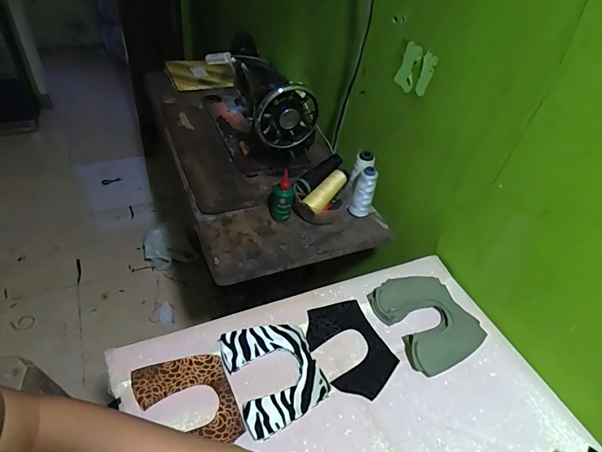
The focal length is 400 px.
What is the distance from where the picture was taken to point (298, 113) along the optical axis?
0.805 meters

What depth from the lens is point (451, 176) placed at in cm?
73.8

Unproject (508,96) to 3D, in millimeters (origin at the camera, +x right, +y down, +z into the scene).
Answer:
(302, -190, 595)

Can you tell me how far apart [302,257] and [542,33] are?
0.504 m

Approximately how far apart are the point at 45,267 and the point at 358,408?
1414mm

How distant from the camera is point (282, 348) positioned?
610 millimetres

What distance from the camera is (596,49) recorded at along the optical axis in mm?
474

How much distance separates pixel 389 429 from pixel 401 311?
188mm

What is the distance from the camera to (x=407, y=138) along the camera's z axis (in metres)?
0.898

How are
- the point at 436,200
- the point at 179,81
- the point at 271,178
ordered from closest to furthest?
1. the point at 436,200
2. the point at 271,178
3. the point at 179,81

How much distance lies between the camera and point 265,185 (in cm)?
87.6

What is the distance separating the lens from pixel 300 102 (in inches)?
31.09

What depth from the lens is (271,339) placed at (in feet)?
2.014

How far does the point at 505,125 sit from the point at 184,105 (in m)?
0.770

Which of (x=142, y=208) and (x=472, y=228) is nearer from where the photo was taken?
(x=472, y=228)

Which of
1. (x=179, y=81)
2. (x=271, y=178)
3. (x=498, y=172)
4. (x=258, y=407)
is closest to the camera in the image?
(x=258, y=407)

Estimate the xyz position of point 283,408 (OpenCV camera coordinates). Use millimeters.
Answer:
(-25, 253, 551)

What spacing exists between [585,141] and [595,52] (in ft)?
0.338

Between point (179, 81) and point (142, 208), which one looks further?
point (142, 208)

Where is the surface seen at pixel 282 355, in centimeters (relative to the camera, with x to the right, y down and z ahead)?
(-3.0, 19.8, 60.5)

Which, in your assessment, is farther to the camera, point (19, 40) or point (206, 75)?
point (19, 40)

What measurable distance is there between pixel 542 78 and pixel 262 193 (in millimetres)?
533

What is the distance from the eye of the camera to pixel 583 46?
486 mm
